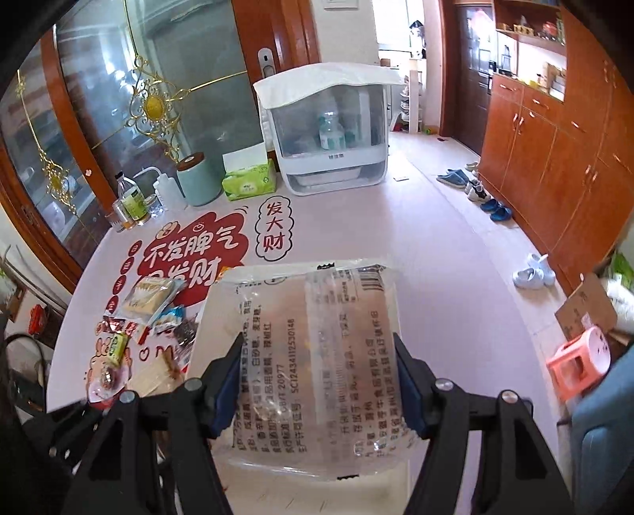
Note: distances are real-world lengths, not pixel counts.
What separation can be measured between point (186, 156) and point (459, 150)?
108.41 inches

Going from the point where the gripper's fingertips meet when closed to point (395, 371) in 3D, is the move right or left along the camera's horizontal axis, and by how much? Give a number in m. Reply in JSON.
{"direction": "right", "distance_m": 0.031}

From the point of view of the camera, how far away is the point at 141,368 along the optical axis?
32.9 centimetres

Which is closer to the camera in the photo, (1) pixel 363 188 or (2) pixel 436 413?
(2) pixel 436 413

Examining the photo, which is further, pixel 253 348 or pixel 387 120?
pixel 387 120

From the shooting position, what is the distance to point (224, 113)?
0.534 metres

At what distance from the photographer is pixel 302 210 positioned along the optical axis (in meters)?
0.529

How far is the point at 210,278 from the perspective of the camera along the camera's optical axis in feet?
1.440

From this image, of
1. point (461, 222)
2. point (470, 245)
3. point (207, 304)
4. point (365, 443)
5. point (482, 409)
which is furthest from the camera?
point (461, 222)

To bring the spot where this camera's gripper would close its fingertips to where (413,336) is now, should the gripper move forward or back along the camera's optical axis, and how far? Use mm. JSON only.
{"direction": "forward", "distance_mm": 189}

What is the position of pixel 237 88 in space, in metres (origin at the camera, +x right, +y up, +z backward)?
(-0.216, 0.493, -0.482)

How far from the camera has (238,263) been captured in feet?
1.488

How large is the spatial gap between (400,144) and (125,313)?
2.785 metres

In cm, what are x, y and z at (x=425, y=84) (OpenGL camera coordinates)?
(130.0, 226.8, -205.3)

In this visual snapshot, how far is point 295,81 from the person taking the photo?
354 millimetres

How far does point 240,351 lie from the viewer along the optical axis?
0.098m

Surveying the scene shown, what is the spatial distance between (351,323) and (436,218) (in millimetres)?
453

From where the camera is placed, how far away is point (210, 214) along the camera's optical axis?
1.906 feet

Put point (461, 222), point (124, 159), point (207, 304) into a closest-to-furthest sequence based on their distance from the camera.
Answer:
point (207, 304) → point (461, 222) → point (124, 159)

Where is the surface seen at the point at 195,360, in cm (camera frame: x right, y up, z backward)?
(-14.7, -10.6, -25.1)

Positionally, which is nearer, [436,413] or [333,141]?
[436,413]

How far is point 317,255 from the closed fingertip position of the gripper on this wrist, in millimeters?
316

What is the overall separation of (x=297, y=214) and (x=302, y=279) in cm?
42.8

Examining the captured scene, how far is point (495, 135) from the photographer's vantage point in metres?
1.279

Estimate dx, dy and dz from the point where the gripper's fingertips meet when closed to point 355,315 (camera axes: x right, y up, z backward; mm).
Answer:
(15, 18, 27)

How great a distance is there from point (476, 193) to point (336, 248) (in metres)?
1.747

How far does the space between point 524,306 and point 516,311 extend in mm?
1092
